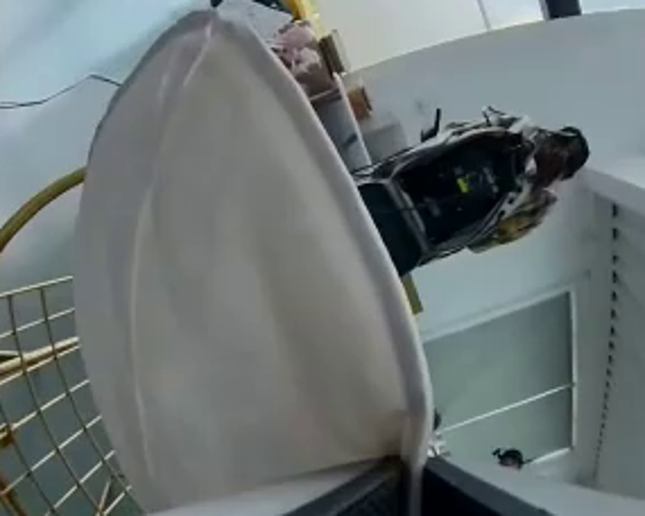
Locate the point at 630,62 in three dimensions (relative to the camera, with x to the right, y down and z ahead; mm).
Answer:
(2378, -1723, 1911)

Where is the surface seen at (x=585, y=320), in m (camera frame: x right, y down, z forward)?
(2.704, 0.611, 2.835)

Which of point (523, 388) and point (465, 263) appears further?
point (523, 388)

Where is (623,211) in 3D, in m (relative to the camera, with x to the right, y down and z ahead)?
(2.481, -0.468, 2.179)

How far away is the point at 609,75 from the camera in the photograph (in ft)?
6.527

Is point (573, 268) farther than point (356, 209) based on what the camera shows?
Yes

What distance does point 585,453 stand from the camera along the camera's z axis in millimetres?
3645

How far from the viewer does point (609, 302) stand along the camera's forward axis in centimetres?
269.3

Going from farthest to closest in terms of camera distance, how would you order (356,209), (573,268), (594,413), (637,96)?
(594,413) → (573,268) → (637,96) → (356,209)

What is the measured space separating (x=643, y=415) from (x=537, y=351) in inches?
53.89

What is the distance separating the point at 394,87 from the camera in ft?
7.534

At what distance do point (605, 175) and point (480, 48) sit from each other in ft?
4.347

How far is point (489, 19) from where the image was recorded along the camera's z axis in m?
2.265

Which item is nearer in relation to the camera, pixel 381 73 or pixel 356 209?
pixel 356 209

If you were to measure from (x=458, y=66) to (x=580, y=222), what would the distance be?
1712mm

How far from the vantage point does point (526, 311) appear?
297.7cm

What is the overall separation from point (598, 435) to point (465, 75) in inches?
198.41

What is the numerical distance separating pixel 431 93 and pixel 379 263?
101.80 inches

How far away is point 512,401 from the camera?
352.7 centimetres

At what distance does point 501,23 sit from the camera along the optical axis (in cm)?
226.6

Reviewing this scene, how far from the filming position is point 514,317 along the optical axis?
3021mm

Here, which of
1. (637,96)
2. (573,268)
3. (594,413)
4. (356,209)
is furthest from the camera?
(594,413)

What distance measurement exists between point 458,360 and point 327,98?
9.233 ft
